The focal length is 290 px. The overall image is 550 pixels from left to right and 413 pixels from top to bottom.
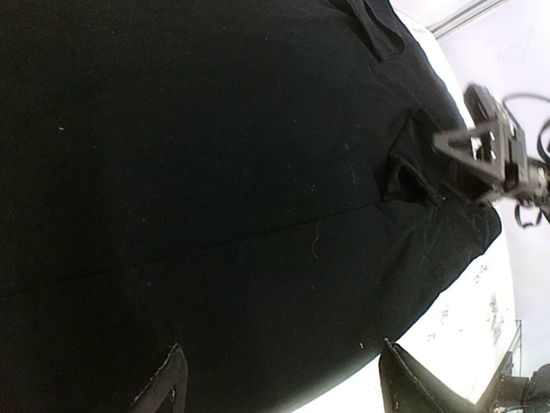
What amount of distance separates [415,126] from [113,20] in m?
0.345

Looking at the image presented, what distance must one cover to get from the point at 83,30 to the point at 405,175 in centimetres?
32.3

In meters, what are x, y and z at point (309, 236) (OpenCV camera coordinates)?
(0.021, 0.017, 0.211)

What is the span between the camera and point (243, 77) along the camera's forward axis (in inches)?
8.26

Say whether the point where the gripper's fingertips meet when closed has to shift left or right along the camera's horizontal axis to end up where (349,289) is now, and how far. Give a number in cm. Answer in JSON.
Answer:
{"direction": "right", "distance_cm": 5.4}

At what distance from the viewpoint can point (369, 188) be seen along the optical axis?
0.257m

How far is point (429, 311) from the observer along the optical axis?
0.278 metres

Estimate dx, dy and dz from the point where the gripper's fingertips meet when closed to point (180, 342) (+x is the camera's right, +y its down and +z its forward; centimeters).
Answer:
(-5.8, 2.2, 5.7)

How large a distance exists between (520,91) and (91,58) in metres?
0.717

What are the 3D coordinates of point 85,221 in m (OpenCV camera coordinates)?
(-0.108, 0.005, 0.136)

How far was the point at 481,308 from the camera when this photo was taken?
358mm

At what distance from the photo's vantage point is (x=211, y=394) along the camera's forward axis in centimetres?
15.1

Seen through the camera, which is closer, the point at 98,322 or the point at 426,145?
the point at 98,322

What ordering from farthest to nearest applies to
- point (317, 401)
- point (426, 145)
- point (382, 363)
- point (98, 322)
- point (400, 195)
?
point (426, 145), point (400, 195), point (317, 401), point (98, 322), point (382, 363)

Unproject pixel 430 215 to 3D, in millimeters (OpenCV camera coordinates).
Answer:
(169, 4, 298)

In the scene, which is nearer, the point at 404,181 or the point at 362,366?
the point at 362,366

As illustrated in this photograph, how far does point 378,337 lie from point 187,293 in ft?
0.546

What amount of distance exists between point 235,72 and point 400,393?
8.85 inches

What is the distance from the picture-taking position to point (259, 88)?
21.5cm

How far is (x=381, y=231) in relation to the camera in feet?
0.832

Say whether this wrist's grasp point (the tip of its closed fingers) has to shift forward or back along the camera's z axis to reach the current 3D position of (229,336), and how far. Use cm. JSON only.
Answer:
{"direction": "forward", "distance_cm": 7.2}

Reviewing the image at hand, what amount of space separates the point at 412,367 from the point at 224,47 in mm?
240

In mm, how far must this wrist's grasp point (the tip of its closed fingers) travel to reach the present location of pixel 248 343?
86

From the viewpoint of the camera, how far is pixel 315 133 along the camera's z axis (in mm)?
236

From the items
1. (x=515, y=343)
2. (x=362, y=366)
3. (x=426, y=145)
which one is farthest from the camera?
(x=515, y=343)

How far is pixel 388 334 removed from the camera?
0.763 ft

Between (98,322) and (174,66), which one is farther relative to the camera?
(174,66)
